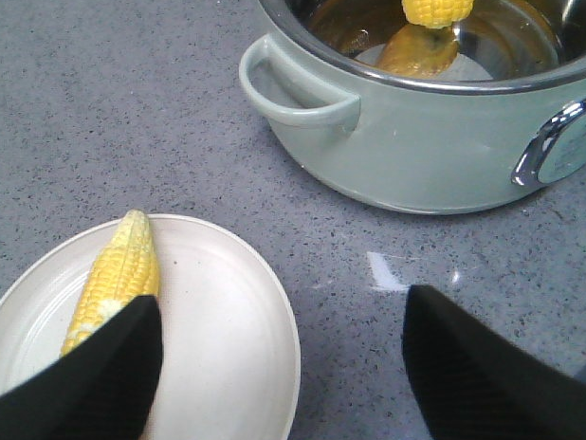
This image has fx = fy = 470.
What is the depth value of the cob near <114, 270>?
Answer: 272 mm from the camera.
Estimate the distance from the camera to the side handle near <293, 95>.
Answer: 277 mm or so.
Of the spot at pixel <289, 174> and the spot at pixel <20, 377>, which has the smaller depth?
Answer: The spot at pixel <20, 377>, by the look of it.
